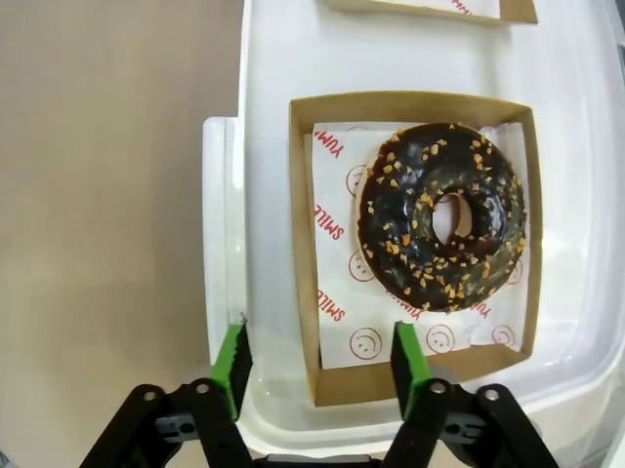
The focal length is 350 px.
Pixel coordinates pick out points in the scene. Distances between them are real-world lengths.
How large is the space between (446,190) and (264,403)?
141 millimetres

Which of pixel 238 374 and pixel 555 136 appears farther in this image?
pixel 555 136

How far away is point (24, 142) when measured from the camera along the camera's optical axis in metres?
0.16

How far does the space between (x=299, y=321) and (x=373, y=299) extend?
4.1 centimetres

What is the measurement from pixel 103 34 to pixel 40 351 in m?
0.21

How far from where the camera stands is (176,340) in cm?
18.5

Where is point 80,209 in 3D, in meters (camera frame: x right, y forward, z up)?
(-0.133, 0.171, 0.019)

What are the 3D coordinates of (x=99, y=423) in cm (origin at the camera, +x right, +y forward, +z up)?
(-14.6, 18.7, -12.4)

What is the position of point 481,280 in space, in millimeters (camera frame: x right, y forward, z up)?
(83, 159, -19)

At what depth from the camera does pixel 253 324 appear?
0.17 meters

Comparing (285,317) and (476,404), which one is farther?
(285,317)

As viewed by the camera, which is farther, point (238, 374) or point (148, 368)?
point (148, 368)

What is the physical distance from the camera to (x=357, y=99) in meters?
0.15

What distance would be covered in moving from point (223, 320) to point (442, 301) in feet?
0.34

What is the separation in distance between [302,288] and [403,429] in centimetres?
9.9

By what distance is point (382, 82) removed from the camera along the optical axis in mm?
174

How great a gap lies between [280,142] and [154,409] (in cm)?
13.0

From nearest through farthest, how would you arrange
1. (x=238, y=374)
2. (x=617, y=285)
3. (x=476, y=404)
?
(x=476, y=404) < (x=238, y=374) < (x=617, y=285)

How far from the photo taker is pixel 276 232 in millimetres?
173

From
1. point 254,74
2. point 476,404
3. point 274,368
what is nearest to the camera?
point 476,404

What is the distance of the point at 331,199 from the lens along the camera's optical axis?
6.83 inches

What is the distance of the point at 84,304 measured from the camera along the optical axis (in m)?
0.18

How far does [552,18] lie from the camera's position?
0.581 feet
